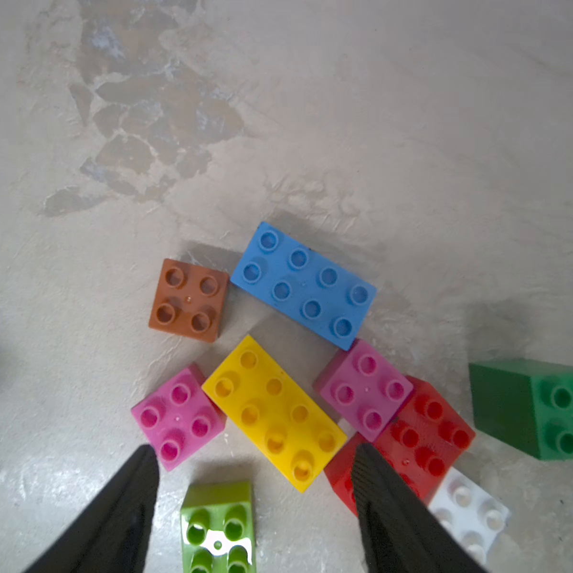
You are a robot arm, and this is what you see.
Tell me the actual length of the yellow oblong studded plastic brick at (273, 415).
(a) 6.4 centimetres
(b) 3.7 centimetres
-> a
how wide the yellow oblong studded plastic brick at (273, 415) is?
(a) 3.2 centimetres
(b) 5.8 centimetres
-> a
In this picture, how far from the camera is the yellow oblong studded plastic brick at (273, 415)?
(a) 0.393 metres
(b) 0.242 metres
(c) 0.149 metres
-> c
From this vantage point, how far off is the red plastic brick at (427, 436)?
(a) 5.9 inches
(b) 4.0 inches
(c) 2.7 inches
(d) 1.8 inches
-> a
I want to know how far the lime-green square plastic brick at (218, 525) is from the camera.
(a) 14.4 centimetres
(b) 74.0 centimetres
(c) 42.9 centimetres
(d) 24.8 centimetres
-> a
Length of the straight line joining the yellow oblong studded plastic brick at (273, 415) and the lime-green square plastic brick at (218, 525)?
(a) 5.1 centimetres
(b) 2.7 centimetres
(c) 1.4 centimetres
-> a
